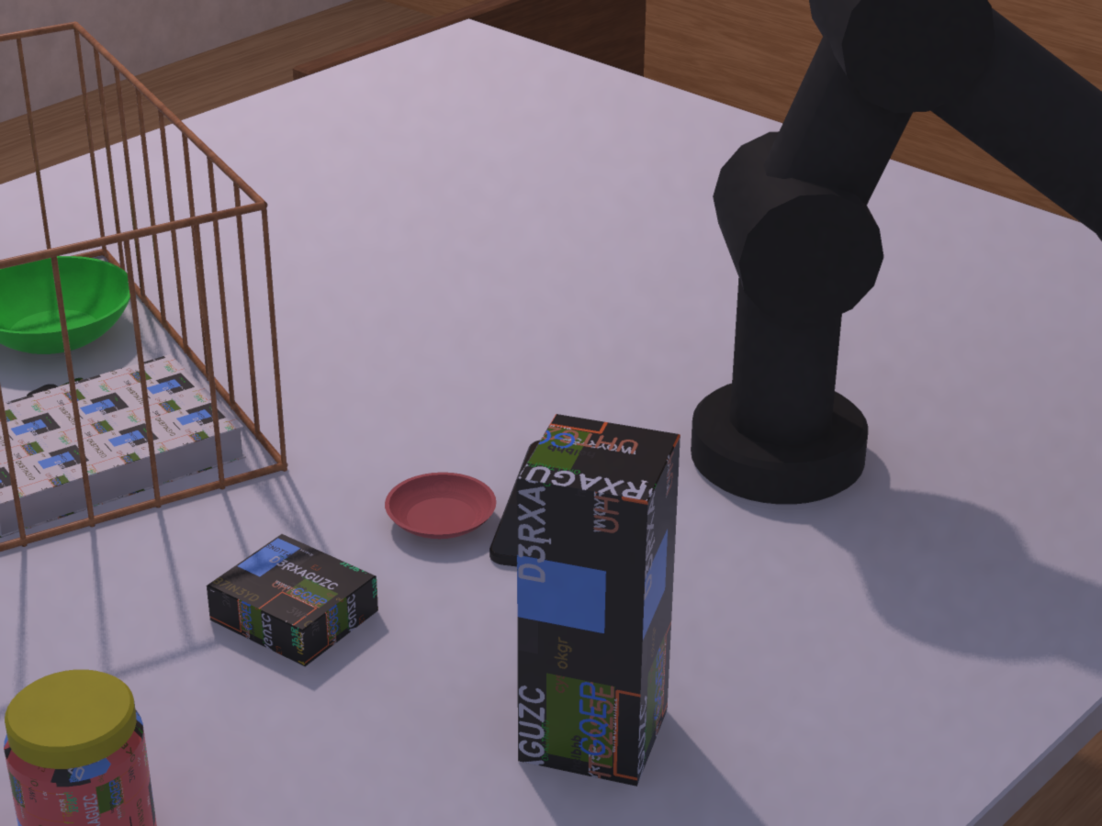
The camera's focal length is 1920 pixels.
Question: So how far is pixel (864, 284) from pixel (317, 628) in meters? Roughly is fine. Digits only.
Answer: 0.4

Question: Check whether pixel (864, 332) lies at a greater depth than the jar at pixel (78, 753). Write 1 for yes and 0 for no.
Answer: 1

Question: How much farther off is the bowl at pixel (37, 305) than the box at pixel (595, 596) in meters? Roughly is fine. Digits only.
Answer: 0.5

